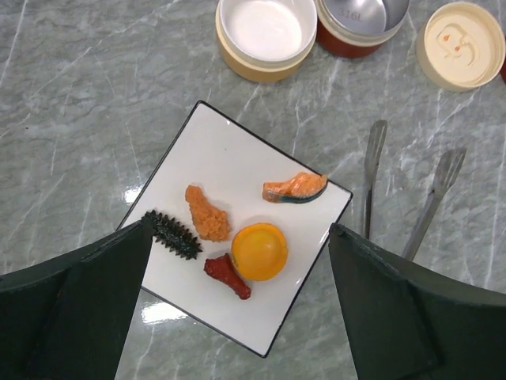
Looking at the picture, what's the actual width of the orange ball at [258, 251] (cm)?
Roughly 6 cm.
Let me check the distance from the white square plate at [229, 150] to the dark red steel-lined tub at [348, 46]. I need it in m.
Roughly 0.19 m.
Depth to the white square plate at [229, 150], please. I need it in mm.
Roughly 366 mm.
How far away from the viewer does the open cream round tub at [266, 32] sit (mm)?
Roughly 379 mm.
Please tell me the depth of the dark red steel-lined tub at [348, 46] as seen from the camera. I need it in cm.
Roughly 37 cm.
